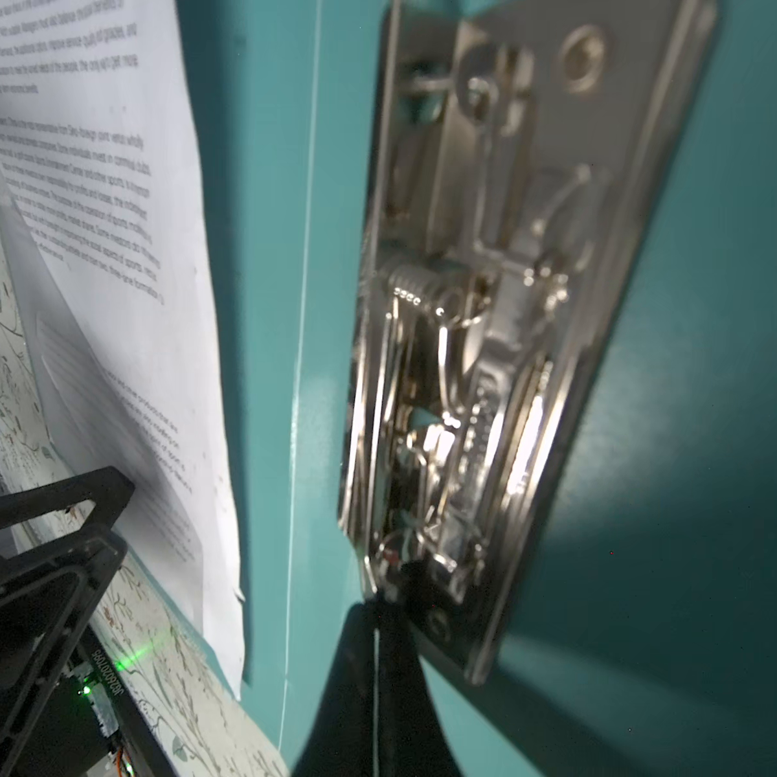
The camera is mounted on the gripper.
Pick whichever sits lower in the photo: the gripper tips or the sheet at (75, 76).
The gripper tips.
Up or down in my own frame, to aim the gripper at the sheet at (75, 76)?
Up.
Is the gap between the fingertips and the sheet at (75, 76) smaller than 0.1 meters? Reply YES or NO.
NO.
